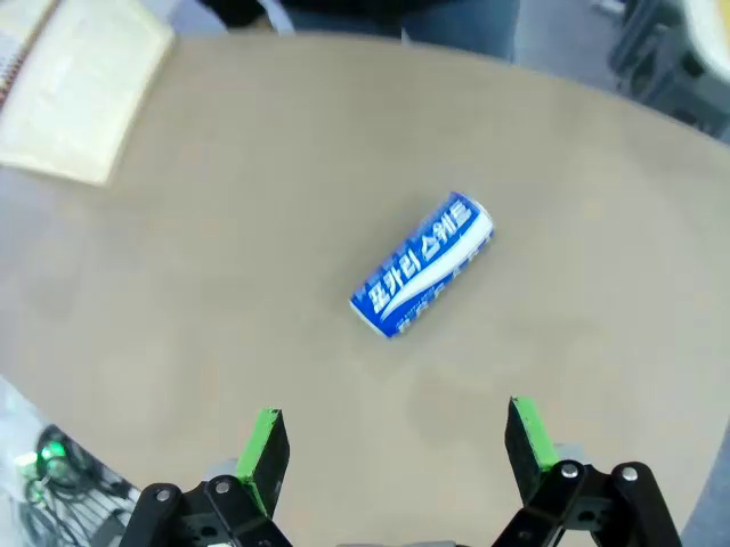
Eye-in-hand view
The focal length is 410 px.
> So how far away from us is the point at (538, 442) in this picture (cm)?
The point at (538, 442) sits about 10.3 centimeters away.
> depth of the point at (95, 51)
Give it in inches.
14.3 inches or so.
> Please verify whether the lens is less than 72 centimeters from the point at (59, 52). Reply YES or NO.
YES
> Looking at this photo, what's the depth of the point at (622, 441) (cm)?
About 31.7 centimeters.
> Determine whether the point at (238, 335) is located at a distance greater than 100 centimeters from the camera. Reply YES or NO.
NO
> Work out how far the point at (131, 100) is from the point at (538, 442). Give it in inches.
About 23.2 inches.
